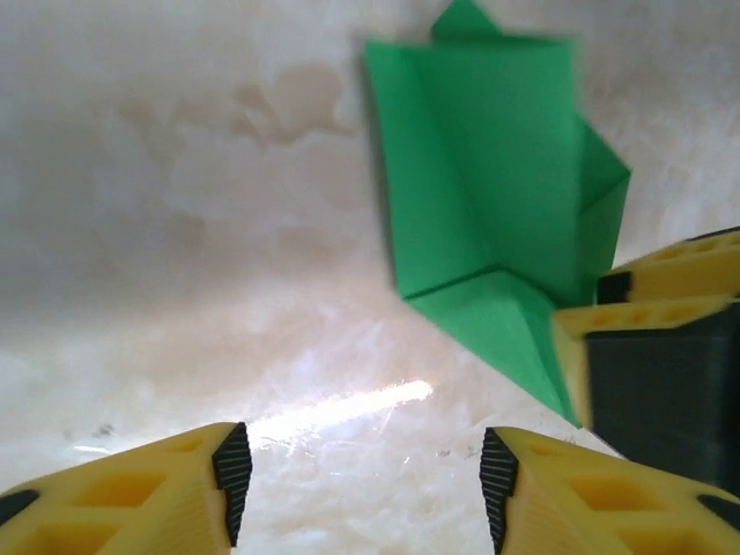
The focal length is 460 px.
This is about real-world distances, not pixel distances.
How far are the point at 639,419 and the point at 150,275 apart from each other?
0.155 m

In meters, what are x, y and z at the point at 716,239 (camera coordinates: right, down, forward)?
(0.125, -0.015, 0.159)

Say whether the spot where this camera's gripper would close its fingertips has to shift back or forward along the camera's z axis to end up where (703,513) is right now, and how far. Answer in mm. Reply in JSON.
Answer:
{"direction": "back", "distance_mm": 35}

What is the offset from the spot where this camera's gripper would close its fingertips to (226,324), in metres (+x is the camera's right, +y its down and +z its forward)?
(-0.049, -0.019, 0.066)

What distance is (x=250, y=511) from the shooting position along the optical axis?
17.1cm

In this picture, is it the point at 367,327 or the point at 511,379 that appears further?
the point at 511,379

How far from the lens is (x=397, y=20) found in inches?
6.86

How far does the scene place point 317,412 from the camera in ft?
0.583

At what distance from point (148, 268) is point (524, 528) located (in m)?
0.130

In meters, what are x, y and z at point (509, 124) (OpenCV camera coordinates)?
(0.048, -0.051, 0.147)

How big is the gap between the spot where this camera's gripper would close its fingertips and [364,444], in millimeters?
100

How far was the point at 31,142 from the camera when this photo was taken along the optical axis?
0.132 meters

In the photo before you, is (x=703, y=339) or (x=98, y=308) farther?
(x=98, y=308)

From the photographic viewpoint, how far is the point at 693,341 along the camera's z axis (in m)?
0.108

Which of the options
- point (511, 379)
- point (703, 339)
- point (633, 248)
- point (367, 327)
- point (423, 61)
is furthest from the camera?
point (633, 248)

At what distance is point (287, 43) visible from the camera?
0.159 metres

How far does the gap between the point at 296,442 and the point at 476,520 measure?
10.5 cm

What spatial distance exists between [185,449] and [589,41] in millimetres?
243

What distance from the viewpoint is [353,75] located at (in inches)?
6.68

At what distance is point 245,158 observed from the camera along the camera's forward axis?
0.157 meters

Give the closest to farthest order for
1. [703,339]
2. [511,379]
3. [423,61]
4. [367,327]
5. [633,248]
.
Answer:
[703,339], [423,61], [367,327], [511,379], [633,248]

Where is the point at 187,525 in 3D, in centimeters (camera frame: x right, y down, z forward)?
(-2.6, 3.7, 6.7)

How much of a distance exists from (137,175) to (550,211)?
0.140 meters

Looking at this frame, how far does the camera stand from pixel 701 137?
0.843 feet

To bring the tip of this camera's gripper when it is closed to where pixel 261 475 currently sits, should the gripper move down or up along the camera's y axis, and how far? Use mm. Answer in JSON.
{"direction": "down", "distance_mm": 39}

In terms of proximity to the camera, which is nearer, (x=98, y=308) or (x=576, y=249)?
(x=98, y=308)

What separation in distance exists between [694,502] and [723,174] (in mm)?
284
